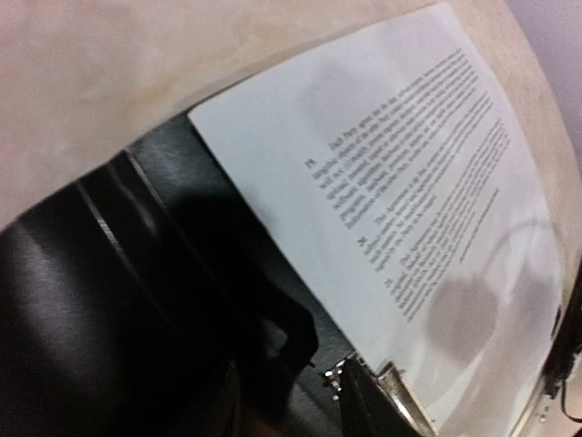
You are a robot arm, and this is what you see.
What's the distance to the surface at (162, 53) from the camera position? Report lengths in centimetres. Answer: 9.4 centimetres
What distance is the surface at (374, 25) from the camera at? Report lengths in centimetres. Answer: 13.6 centimetres
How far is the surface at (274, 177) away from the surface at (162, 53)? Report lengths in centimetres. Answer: 6.1 centimetres
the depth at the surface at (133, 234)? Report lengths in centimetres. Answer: 8.4 centimetres
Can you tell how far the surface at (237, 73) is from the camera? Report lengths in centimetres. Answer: 10.5 centimetres
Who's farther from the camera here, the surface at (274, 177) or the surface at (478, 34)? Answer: the surface at (478, 34)
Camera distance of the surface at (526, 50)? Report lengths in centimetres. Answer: 25.0 centimetres
